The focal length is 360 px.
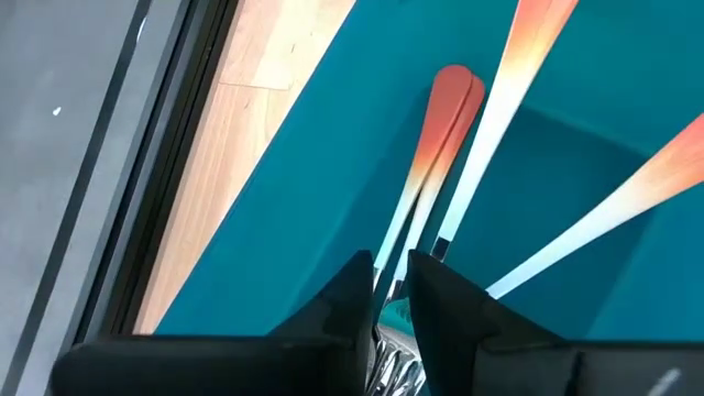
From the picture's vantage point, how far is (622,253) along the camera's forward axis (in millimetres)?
134

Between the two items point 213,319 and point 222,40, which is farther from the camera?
point 222,40

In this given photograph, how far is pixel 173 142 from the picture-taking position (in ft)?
0.628

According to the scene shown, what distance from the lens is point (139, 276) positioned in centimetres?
18.6

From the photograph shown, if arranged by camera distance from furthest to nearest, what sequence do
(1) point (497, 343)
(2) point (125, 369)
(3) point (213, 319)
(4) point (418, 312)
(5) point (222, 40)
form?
(5) point (222, 40) > (3) point (213, 319) > (4) point (418, 312) > (1) point (497, 343) > (2) point (125, 369)

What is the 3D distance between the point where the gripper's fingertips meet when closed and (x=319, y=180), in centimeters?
4.5

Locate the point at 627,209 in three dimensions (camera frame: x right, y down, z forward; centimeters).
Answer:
(7.3, 0.2, 9.5)

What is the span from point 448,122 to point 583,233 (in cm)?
7.6

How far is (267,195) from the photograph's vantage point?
0.114 m

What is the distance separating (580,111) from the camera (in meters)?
0.141

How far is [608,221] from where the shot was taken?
0.097 m

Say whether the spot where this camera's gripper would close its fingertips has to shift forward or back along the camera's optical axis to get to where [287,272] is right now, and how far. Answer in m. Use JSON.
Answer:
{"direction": "forward", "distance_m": 0.039}

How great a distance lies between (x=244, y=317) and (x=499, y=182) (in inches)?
4.62

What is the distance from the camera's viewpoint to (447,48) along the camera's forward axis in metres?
0.149

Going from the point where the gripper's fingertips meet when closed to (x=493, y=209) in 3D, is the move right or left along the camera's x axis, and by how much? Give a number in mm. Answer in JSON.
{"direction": "right", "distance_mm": 48}

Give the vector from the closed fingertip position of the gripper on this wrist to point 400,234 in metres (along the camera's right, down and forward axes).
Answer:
(0.010, -0.005, 0.045)

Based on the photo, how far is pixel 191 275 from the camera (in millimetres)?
105

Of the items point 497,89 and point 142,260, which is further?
point 142,260

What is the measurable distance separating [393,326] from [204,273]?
3.06 inches

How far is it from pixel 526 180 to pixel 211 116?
0.166 metres

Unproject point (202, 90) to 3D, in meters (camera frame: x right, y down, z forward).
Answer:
(-0.086, -0.063, 0.201)

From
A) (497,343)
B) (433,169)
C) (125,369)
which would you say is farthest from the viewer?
(433,169)

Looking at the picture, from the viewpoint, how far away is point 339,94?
0.393ft

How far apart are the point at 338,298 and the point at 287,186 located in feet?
0.190

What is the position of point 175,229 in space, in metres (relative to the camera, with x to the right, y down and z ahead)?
(-0.097, 0.015, 0.191)

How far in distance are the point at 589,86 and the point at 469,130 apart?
4.7 centimetres

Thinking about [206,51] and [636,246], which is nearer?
[636,246]
